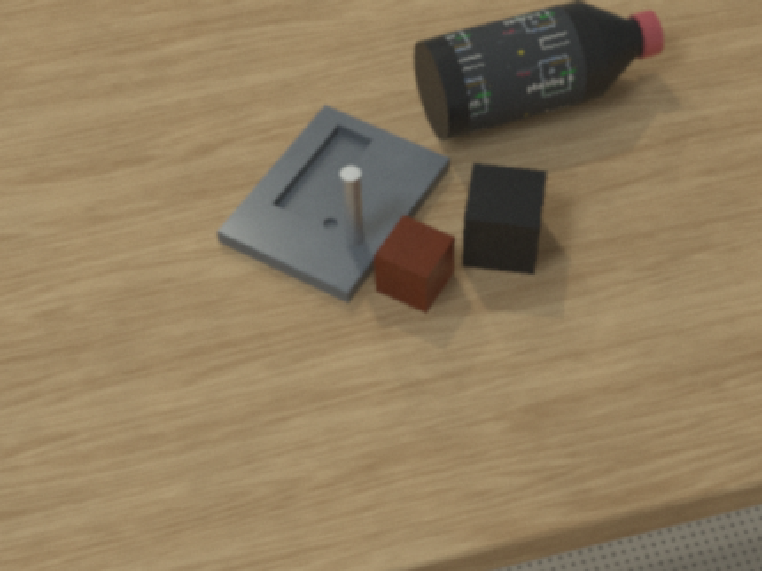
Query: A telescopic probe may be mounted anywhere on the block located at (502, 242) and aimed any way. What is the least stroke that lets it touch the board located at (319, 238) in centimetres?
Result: 2.9cm
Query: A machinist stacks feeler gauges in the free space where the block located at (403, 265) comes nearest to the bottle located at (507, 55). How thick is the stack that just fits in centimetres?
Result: 7.9cm
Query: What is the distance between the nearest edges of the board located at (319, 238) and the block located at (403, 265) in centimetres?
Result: 0.8cm
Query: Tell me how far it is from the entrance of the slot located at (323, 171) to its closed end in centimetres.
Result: 0.8cm
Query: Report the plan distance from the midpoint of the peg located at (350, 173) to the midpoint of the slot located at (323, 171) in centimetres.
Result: 6.0cm
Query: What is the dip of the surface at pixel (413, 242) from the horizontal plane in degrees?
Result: 0°
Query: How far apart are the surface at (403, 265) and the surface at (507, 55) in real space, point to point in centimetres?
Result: 16.1cm
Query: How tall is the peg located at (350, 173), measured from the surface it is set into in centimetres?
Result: 6.0cm
